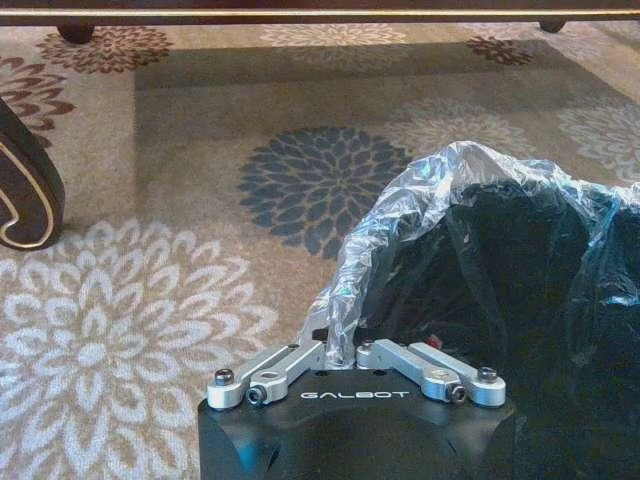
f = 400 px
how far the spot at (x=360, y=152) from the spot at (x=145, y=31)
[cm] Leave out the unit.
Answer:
75.2
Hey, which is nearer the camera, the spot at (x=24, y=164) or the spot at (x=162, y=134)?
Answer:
spot at (x=24, y=164)
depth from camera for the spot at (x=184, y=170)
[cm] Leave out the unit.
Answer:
72.3
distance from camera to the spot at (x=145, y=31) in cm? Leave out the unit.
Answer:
109.1
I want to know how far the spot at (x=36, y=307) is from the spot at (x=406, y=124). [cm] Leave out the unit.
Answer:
78.0
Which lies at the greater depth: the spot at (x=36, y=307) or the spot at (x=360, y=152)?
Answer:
spot at (x=360, y=152)
